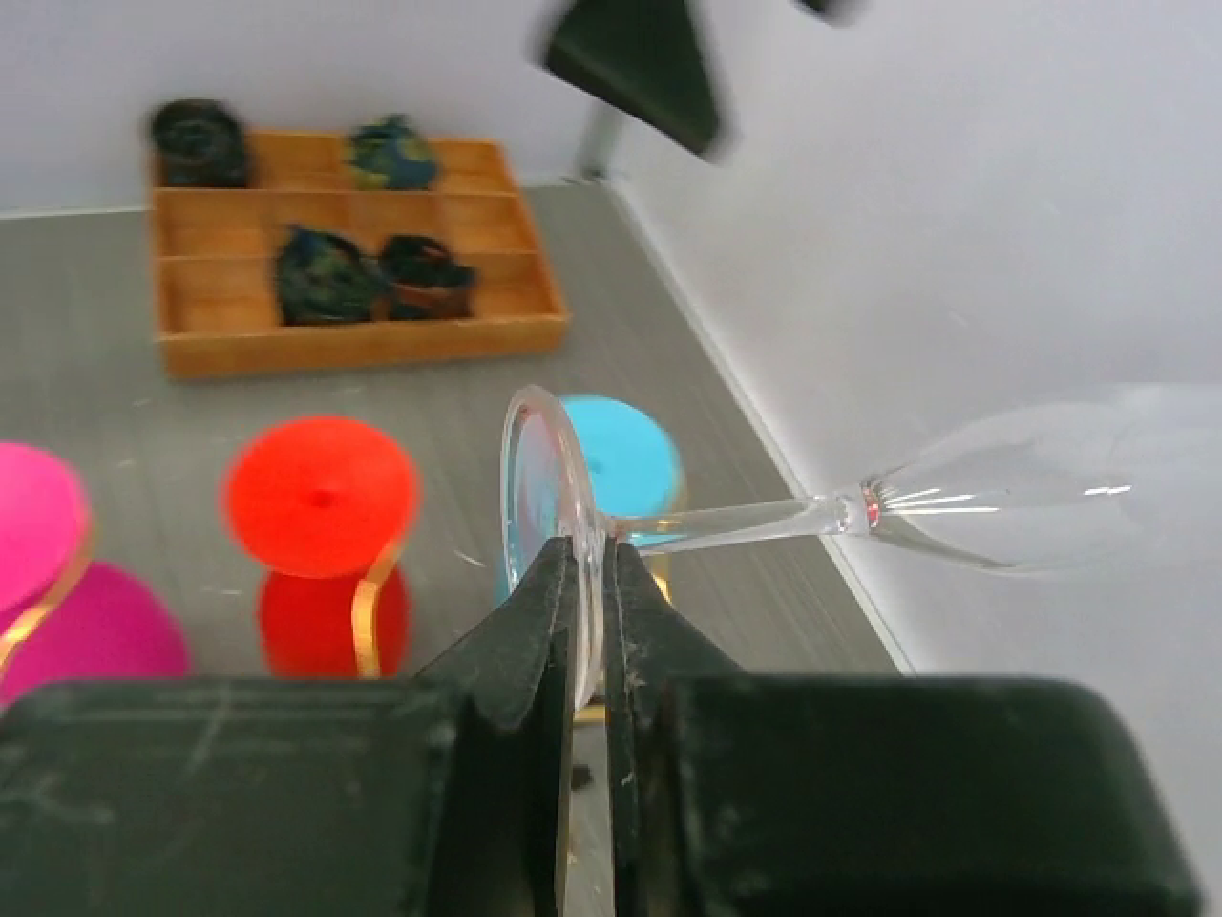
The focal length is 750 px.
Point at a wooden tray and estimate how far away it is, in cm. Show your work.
Pixel: (218, 239)
Edge pixels: (154, 260), (537, 233)
Span in the image = √((537 - 154)² + (260 - 233)²) = 384 px
Actual span ≈ 34.3 cm
Depth = focal length · actual span / span in the image = 750 · 34.3 / 384 = 67.0 cm
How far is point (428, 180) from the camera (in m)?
0.75
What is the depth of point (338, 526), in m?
0.30
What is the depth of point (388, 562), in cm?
30.8
